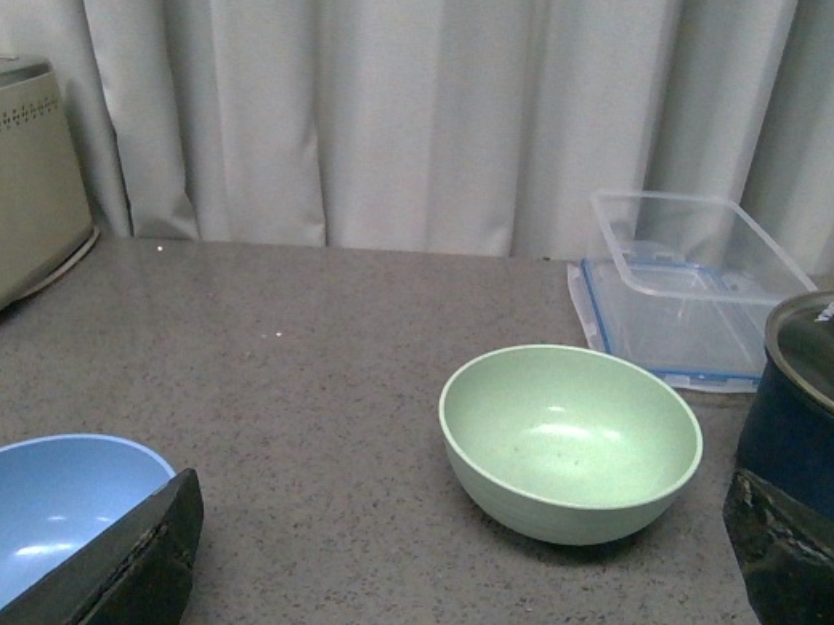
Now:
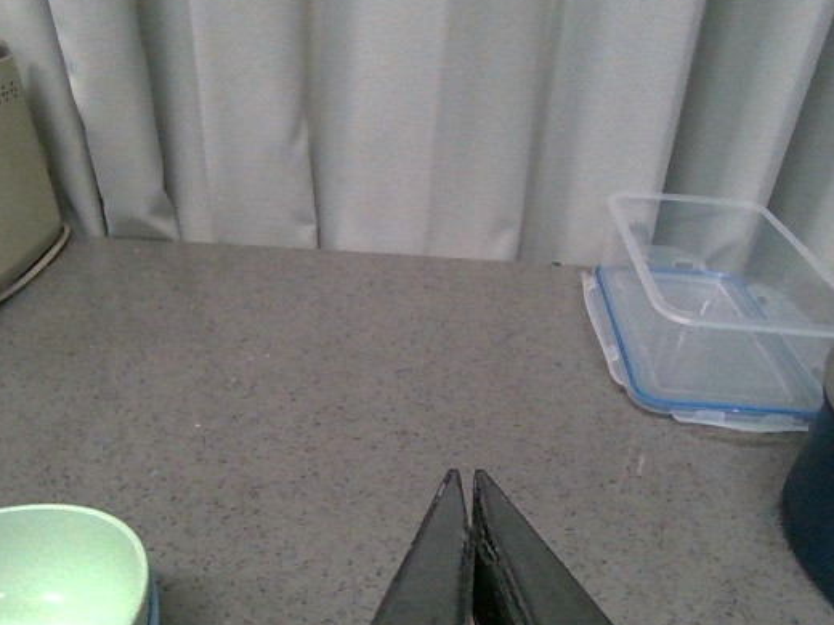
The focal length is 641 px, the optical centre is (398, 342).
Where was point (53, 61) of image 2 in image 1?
[89, 76]
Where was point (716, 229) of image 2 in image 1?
[693, 226]
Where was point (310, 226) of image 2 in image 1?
[319, 226]
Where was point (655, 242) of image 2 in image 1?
[637, 238]
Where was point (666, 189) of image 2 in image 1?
[645, 188]
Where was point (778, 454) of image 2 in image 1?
[739, 413]
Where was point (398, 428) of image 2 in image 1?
[395, 392]
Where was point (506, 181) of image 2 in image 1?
[497, 182]
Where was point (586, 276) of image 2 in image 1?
[571, 267]
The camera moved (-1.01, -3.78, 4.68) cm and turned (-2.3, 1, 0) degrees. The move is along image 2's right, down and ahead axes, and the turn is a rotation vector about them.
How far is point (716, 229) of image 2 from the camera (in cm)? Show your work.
Match in image 1: (693, 226)
Lens distortion: small
Corrected for the turn = (693, 226) rotated by (2.3, -1, 0) degrees = (682, 200)
Shift in x = 682 - 716 = -34 px
Pixels from centre = 682 - 398 = 284 px
Depth = (focal length × move right - pixels from centre × move ahead) / shift = (641 × (-1.01) - 284 × 4.68) / (-34) = (-647.41 - 1329.12) / (-34) = -1976.53 / (-34) = 58.1 cm
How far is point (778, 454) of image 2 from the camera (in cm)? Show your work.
Match in image 1: (739, 413)
Lens distortion: small
Corrected for the turn = (739, 413) rotated by (2.3, -1, 0) degrees = (724, 387)
Shift in y = 387 - 454 = -67 px
Pixels from centre = 387 - 342 = 45 px
Depth = (focal length × move down - pixels from centre × move ahead) / shift = (641 × (-3.78) - 45 × 4.68) / (-67) = (-2422.98 - 210.6) / (-67) = -2633.58 / (-67) = 39.3 cm
